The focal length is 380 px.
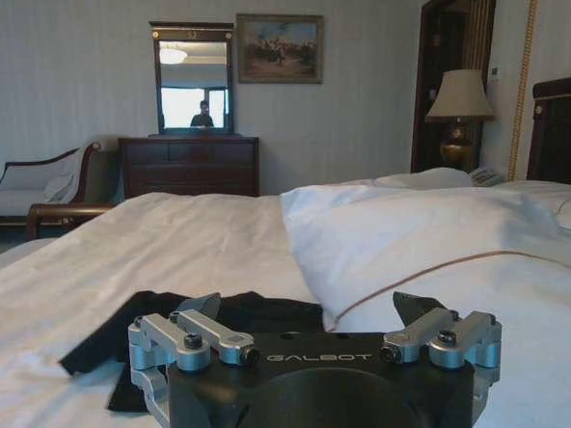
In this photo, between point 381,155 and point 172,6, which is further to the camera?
point 381,155

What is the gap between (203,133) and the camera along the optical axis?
3.660m

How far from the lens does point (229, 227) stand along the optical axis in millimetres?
1185

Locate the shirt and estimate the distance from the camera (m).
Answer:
(252,314), 0.604 m

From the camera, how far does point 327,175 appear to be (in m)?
3.874

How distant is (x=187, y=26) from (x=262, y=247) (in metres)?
3.110

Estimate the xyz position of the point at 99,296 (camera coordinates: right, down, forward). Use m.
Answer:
(-0.347, 0.154, 0.709)

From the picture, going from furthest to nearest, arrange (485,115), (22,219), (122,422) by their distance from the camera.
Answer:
1. (22,219)
2. (485,115)
3. (122,422)

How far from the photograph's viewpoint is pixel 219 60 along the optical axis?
3.530 metres

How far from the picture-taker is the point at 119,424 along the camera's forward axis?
15.85 inches

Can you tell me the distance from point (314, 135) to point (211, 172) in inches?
44.62

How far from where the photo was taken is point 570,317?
0.862ft

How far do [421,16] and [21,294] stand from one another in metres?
3.934

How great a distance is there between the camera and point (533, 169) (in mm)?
2105

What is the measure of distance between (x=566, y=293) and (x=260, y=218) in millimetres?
1103

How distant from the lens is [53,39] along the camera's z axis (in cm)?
339.1

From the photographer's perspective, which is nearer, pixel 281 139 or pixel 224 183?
pixel 224 183

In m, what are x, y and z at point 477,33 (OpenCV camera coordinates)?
(1.366, -1.285, 2.673)
